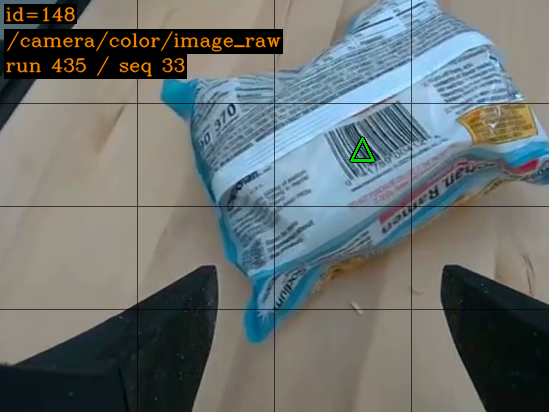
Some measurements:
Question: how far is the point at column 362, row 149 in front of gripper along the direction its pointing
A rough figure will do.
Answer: ~37 millimetres

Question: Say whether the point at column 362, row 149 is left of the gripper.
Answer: no

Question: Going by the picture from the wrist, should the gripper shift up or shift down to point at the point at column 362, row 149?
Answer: up

